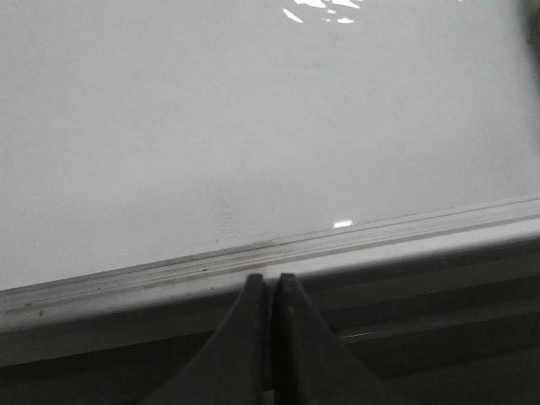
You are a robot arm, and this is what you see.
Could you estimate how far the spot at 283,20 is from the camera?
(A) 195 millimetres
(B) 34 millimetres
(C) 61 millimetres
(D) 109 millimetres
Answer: A
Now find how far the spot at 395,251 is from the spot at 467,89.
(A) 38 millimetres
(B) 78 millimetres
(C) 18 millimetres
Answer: B
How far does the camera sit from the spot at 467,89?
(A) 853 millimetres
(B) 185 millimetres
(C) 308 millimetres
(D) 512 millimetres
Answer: B
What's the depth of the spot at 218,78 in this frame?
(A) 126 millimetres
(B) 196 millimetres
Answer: B
